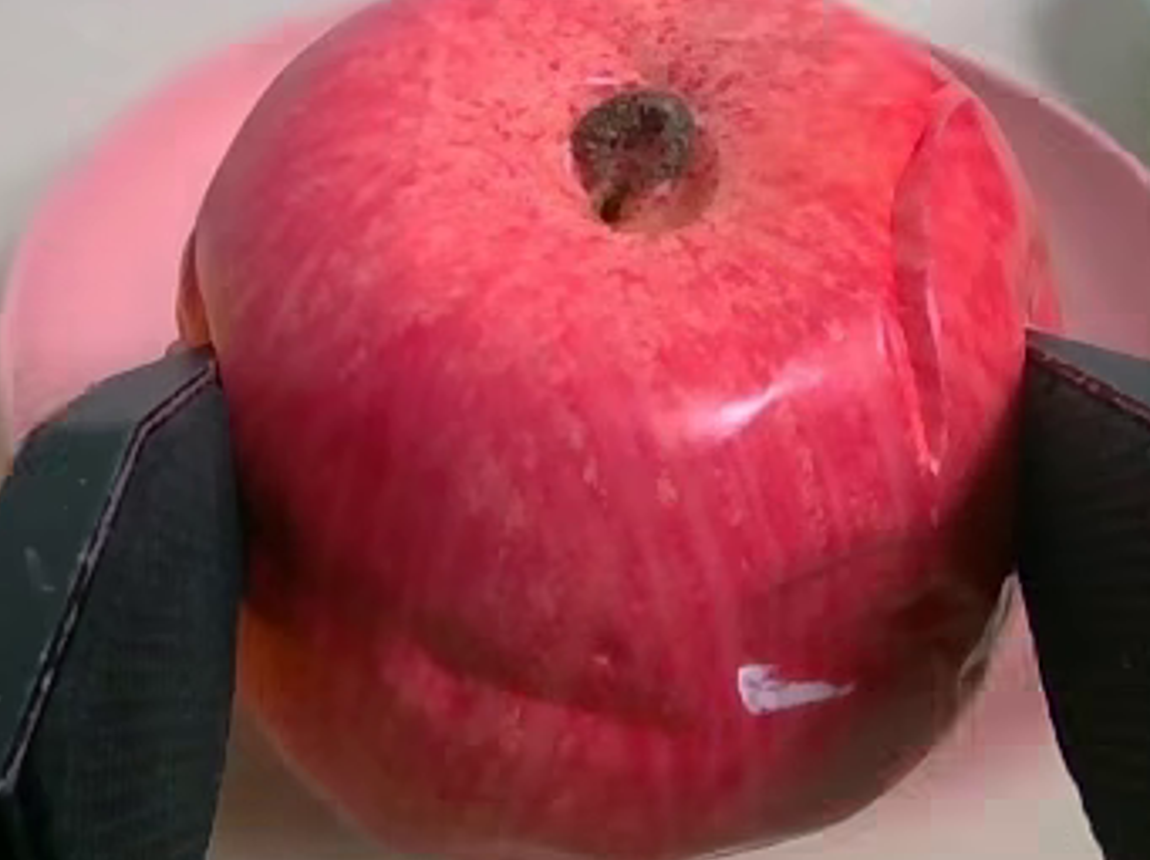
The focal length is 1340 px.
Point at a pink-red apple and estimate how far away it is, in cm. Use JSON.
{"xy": [622, 392], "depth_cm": 8.4}
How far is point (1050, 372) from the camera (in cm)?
9.0
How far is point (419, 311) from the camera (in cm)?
8.8
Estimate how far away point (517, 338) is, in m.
0.085
